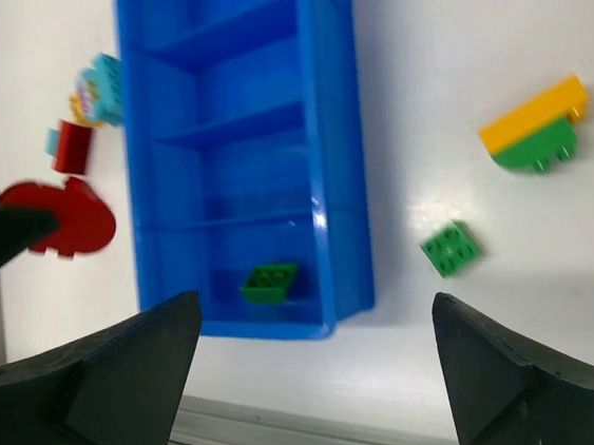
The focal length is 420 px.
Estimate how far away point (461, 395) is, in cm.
11.8
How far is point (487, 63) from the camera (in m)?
0.298
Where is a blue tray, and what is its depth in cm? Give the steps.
Pixel: (241, 97)
Endpoints: (130, 176), (362, 157)
Apparent span = sqrt((362 - 130)^2 + (176 - 157)^2) = 233 px
Real span ≈ 20.3 cm
Depth = focal length * real span / apparent span = 420 * 20.3 / 233 = 36.6 cm
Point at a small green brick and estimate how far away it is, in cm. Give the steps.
Pixel: (449, 248)
Endpoints: (433, 262), (470, 236)
Apparent span = sqrt((470 - 433)^2 + (262 - 236)^2) = 45 px
Real span ≈ 3.2 cm
Depth = focal length * real span / apparent span = 420 * 3.2 / 45 = 29.9 cm
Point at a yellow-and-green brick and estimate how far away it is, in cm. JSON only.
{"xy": [534, 134], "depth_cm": 25.9}
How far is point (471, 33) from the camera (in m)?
0.303
